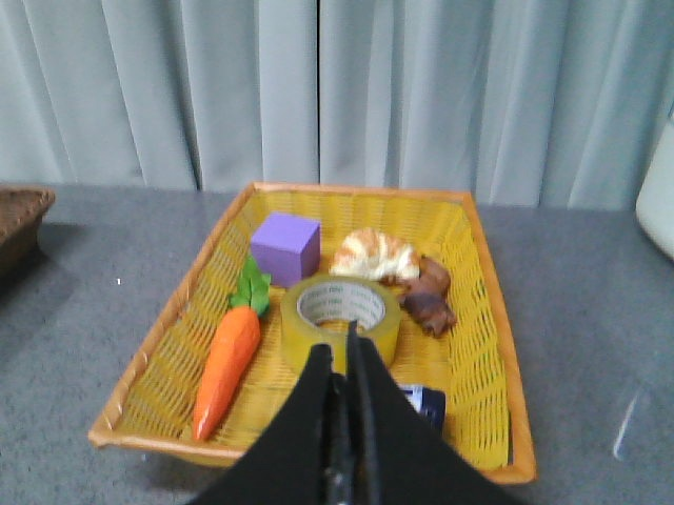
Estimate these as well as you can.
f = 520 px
Query: If the screen darkens row by row starting at the top, which of the toy carrot or the croissant goes dark first?
A: the croissant B: the toy carrot
Result: A
Query: Coming at the toy carrot from the side nearest the gripper: is that from the right or left in the image?
A: left B: right
Result: B
Query: Suppose the toy carrot is dragged straight away from the croissant. Which way does it move in the camera's view, right or left?
A: left B: right
Result: A
